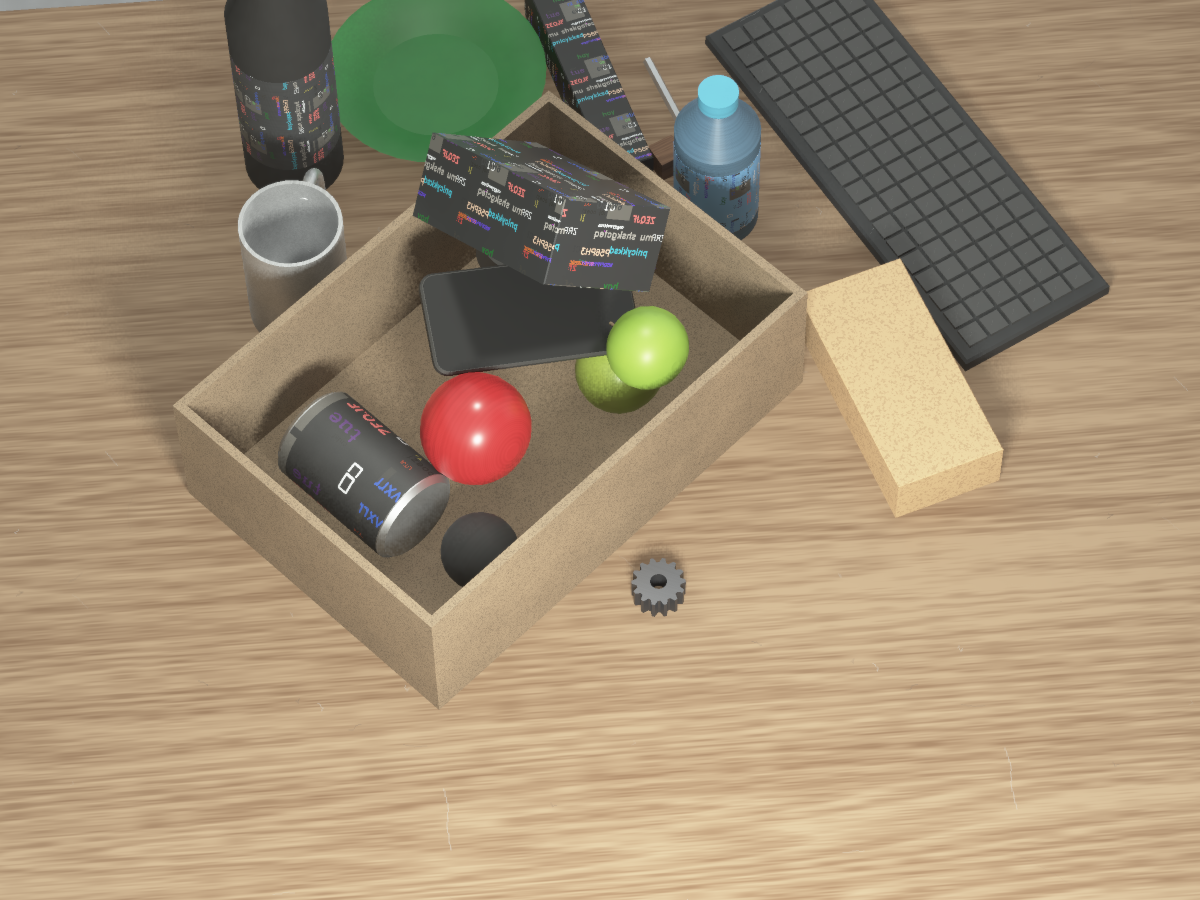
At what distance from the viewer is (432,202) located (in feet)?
10.030

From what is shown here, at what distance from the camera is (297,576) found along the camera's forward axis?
305.0cm

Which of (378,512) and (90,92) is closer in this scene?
(378,512)

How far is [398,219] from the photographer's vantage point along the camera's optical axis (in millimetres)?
3087

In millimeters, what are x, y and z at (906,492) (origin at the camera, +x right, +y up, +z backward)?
(221, -31, -3063)

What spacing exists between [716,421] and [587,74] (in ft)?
1.083

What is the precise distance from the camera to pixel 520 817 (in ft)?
9.734

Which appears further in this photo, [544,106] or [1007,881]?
[544,106]

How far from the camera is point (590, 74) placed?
324.2cm

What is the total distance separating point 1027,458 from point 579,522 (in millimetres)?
353

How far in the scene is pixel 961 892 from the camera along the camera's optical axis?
9.623 feet

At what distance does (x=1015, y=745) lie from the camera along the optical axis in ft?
9.816

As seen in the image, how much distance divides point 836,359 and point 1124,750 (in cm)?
36.0

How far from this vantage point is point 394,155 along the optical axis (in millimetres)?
3238

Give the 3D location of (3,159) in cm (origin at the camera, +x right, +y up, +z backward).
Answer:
(-45.8, 22.3, -326.6)

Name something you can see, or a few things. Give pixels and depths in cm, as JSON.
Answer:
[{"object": "box", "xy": [900, 389], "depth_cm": 309.4}]

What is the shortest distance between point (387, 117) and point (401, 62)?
53mm
